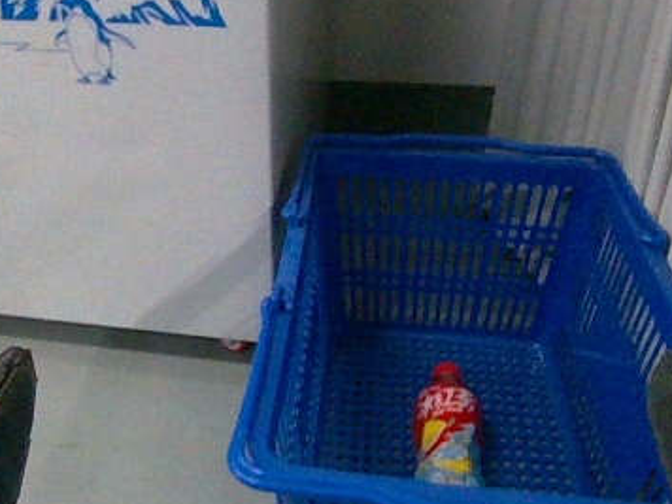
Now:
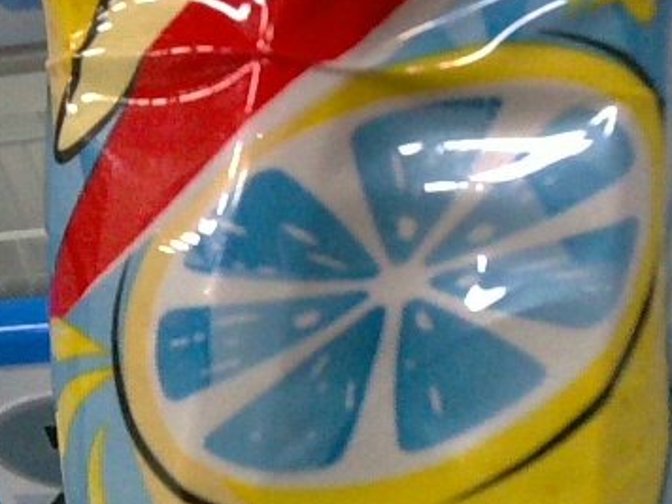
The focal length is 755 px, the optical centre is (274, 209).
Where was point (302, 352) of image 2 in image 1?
out of view
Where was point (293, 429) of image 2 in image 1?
out of view
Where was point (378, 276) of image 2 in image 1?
out of view
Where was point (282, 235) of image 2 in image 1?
out of view
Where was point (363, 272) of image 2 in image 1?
out of view
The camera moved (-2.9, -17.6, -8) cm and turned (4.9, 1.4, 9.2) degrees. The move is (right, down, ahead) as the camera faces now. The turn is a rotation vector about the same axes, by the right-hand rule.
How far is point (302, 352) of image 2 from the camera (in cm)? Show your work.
Match in image 1: out of view, so can't triangulate
Depth: about 6.0 cm
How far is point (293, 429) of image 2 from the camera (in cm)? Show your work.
Match in image 1: out of view, so can't triangulate
Depth: about 5.9 cm
